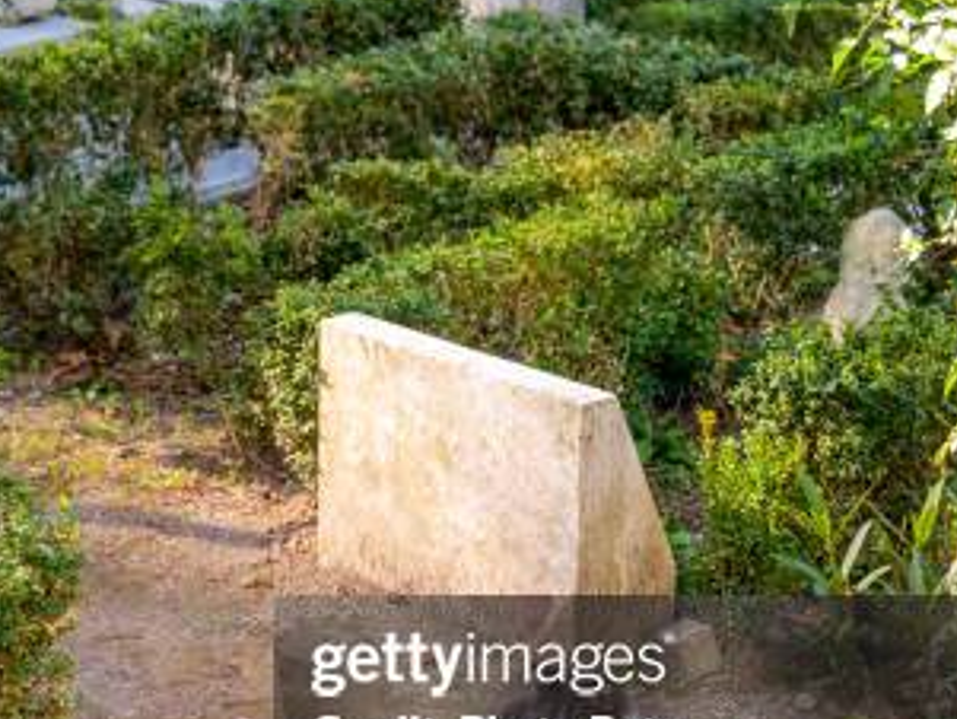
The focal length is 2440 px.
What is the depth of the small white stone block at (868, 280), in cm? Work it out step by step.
Opposite edges: (878, 207), (840, 336)
True size: about 41.2 cm
Size in pixels = sqrt((878 - 840)^2 + (336 - 207)^2) = 134 px
Distance = focal length * true size / size in pixels = 2440 * 41.2 / 134 = 750.2 cm
